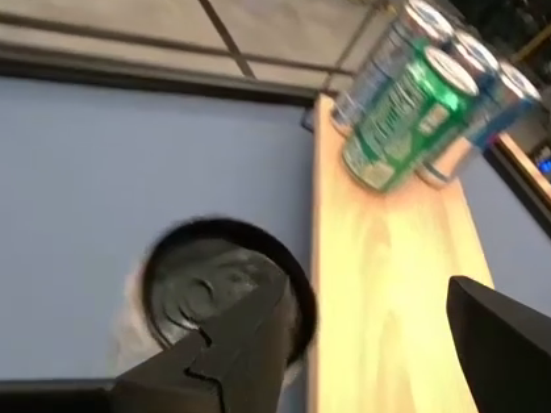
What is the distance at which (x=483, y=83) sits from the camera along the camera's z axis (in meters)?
0.358

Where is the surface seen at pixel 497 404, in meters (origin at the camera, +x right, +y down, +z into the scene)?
(0.042, 0.037, 0.074)

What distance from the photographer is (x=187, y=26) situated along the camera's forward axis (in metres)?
2.173

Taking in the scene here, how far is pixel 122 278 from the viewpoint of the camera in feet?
0.898

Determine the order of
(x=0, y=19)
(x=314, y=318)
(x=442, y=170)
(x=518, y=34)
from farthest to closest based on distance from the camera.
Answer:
(x=518, y=34) > (x=0, y=19) > (x=442, y=170) > (x=314, y=318)

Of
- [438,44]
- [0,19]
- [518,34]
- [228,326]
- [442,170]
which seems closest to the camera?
[228,326]

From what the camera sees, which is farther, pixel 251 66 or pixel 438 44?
pixel 251 66

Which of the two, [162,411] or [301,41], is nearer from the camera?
[162,411]

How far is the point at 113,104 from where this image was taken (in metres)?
0.373

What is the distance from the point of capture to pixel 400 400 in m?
0.252

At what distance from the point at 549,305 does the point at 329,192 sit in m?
0.362

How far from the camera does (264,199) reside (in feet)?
1.263

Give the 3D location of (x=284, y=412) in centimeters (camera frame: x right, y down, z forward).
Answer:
(0.6, 13.0, 26.5)

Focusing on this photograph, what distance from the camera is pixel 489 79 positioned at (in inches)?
14.17

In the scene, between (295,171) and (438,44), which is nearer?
(438,44)

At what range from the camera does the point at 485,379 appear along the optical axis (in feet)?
0.258

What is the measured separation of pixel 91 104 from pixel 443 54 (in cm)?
29.0

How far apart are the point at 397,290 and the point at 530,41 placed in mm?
3469

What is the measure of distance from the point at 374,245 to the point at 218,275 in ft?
0.768

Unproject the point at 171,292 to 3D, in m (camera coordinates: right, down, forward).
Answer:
(-0.028, 0.023, 0.119)

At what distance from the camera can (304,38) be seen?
2.693 meters

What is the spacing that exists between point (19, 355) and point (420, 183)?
36.6 cm

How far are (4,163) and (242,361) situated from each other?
0.923 feet
